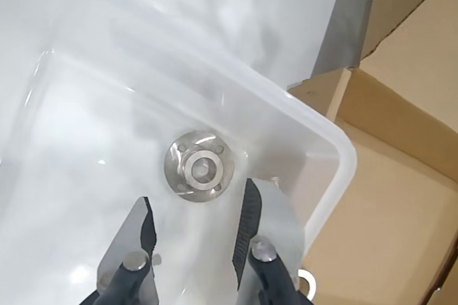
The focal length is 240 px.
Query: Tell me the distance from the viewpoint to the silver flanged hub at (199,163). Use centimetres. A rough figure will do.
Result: 21 centimetres
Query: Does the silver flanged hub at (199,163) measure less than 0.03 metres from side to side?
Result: Nope
